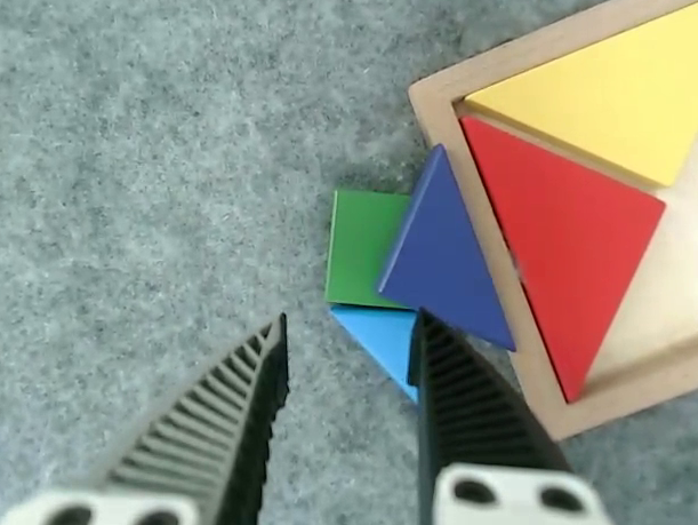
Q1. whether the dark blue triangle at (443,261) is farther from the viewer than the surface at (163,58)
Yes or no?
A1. No.

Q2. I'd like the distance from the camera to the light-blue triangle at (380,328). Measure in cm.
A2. About 16.0 centimetres.

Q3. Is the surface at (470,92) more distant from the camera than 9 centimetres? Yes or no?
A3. Yes.

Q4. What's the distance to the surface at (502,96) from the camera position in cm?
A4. About 15.5 centimetres.

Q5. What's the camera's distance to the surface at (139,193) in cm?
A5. About 17.6 centimetres.

